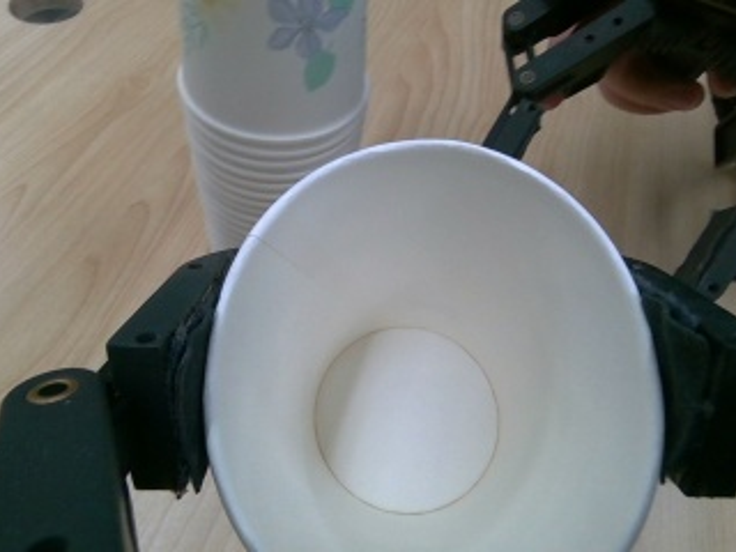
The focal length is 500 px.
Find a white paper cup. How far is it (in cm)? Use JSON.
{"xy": [426, 355], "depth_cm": 10.8}
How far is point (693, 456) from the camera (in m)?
0.068
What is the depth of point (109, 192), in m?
0.278
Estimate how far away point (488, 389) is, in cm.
10.3
